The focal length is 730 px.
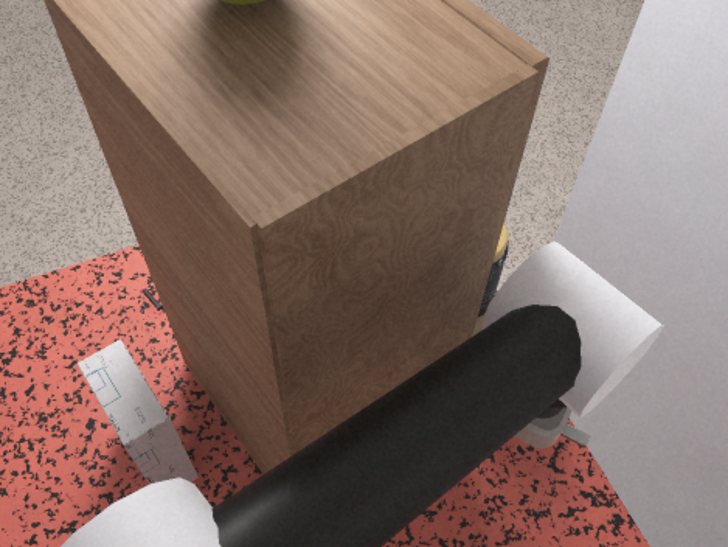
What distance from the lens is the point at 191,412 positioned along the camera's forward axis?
799 millimetres

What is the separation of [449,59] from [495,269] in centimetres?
41.9

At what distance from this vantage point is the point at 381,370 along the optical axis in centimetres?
55.3

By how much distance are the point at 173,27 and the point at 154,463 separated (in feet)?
1.376

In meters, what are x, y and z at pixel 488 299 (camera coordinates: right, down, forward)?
(0.143, 0.030, 0.840)

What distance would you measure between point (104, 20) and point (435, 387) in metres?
0.275

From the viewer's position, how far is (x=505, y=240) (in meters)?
0.782

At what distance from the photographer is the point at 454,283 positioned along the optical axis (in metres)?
0.527

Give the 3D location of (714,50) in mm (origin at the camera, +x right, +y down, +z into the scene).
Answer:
(430, -273, 885)

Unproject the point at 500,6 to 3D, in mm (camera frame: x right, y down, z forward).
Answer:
(498, -970, 2638)

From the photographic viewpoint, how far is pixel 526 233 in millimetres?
2050

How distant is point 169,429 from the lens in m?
0.649

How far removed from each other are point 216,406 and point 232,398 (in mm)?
139

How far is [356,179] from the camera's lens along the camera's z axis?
0.351m

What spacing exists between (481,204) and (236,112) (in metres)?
0.172

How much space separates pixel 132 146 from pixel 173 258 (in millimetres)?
111

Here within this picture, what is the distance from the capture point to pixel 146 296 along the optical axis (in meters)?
0.877

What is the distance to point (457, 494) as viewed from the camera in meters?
0.753
